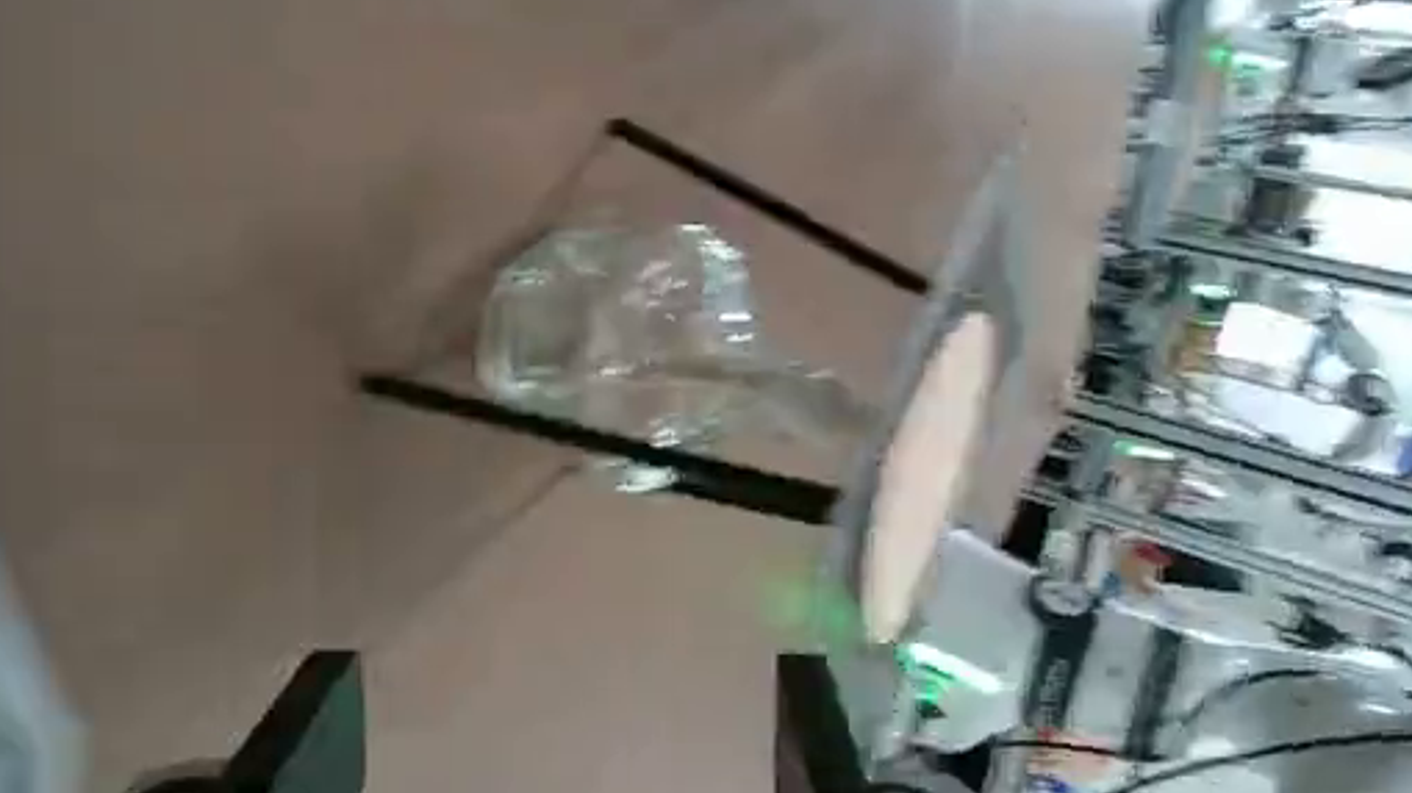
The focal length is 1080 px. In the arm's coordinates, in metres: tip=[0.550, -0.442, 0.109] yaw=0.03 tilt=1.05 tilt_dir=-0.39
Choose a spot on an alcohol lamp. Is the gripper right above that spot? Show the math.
Alcohol lamp: pixel (620, 334)
Going straight down, the gripper lands at: (111, 465)
Gap right in the image ≈ 0.127 m
Gap up in the image ≈ -0.017 m (measured parallel to the ground, though from here the point appears above the landing spot)
Image right, in the arm's axes = (cos(yaw), sin(yaw)) = (cos(0.03), sin(0.03)) = (1.000, 0.030)
Image up, in the arm's axes = (-sin(yaw), cos(yaw)) = (-0.030, 1.000)
Move = gap right * image right + gap up * image up = 0.127 * (1.000, 0.030) + (-0.017) * (-0.030, 1.000) = (0.128, -0.013) m
New position = tip + move = (0.550, -0.442) + (0.128, -0.013) = (0.678, -0.455) m
Distance to move = sqrt(0.128^2 + (-0.013)^2) = 0.129 m
Lined up (within 0.02 m)? 0.129 >= 0.02, so no
